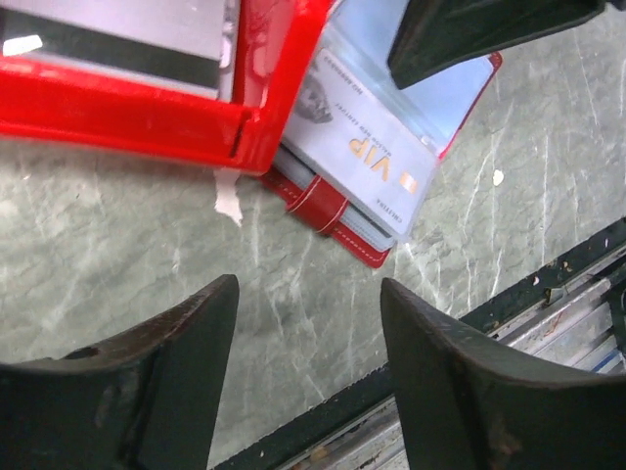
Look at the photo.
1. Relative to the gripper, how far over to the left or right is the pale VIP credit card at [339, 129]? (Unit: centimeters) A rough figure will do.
right: 1cm
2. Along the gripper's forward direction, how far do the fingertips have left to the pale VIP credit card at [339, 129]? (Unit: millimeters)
76mm
